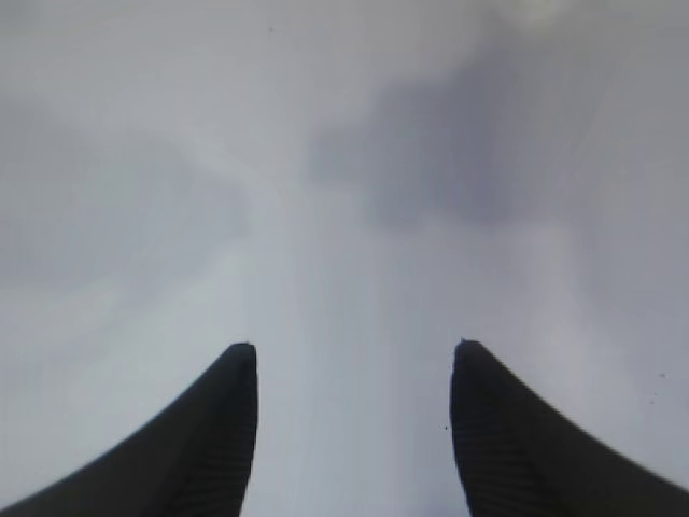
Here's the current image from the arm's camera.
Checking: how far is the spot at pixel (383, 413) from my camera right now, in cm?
around 24.4 centimeters
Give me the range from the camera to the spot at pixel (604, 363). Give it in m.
around 0.249 meters
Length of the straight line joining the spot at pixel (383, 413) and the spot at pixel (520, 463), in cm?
around 17.2 centimeters
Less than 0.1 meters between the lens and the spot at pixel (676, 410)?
no
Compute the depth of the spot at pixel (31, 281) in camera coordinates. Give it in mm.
around 231 millimeters
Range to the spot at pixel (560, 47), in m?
around 0.239 meters
